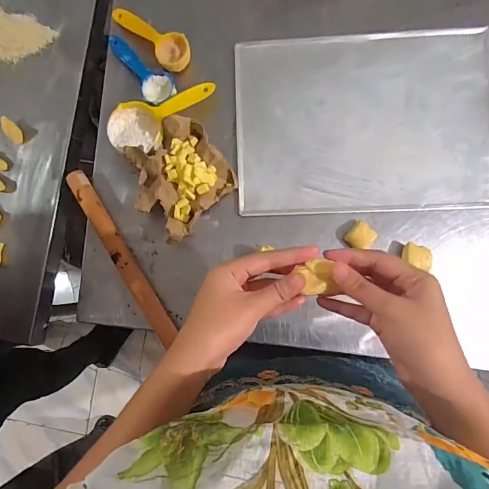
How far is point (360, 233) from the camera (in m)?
0.532
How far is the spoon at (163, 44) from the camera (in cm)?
57.1
